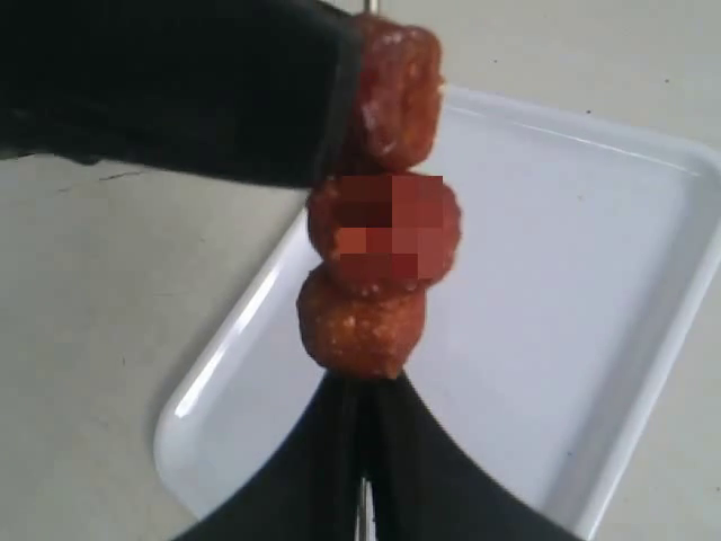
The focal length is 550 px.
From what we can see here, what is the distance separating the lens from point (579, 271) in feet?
0.83

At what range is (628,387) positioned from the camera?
0.22 metres

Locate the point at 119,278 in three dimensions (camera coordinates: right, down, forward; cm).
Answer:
(-15.2, 1.9, 35.5)

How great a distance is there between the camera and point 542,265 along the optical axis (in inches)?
10.28

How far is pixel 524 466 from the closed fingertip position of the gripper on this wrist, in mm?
135

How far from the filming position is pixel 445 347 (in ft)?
0.85

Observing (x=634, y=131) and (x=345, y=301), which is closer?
(x=345, y=301)

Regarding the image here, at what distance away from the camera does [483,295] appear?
264 millimetres

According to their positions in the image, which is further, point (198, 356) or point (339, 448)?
point (198, 356)

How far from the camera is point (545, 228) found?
10.59 inches

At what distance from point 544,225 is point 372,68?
0.678 ft

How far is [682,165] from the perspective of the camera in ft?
0.84

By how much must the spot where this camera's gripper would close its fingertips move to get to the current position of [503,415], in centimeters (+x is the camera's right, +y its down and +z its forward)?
(6.0, 3.7, 11.7)

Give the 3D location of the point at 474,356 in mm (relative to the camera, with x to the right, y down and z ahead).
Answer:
(53, 49, 252)

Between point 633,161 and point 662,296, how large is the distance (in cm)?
7.0

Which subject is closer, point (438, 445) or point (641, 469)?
point (438, 445)

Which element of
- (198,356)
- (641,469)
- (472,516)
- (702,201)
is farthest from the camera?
(198,356)

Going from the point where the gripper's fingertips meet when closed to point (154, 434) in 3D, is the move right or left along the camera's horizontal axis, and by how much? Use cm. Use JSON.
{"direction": "left", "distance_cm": 10.8}

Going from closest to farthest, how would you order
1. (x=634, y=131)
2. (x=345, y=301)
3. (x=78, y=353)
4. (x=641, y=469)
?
1. (x=345, y=301)
2. (x=641, y=469)
3. (x=634, y=131)
4. (x=78, y=353)

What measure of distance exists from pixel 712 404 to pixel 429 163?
17.2 centimetres

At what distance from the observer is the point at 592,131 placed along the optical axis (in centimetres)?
28.0

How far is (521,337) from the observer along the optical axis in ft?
0.82

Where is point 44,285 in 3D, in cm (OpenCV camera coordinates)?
(-21.1, 2.5, 37.7)

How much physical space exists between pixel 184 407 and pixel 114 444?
0.05 metres

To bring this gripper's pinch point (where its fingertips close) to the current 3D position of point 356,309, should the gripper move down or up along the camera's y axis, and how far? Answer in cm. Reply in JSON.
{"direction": "up", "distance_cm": 2.3}

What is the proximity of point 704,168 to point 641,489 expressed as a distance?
0.465 feet

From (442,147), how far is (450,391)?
0.14 meters
